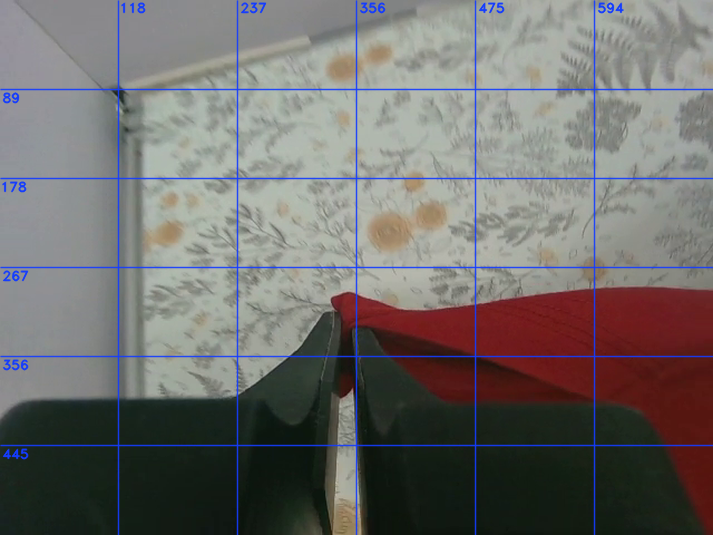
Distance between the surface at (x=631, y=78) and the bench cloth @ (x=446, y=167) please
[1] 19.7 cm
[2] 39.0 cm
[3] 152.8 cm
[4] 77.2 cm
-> [1]
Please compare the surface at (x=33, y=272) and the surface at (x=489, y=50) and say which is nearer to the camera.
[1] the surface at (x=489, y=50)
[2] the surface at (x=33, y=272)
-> [2]
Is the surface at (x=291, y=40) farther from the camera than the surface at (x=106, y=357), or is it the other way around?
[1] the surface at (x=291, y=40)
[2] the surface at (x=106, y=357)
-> [1]
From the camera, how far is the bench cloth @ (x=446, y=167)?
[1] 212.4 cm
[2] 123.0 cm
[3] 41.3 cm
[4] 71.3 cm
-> [3]
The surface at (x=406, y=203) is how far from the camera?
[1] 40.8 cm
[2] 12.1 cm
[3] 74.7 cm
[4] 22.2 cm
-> [1]
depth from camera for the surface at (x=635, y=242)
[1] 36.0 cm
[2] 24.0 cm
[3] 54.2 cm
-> [1]
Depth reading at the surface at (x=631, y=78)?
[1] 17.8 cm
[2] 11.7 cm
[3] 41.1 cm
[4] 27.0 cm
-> [3]
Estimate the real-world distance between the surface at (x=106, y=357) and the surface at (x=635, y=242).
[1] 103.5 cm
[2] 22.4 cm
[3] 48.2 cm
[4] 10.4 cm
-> [3]
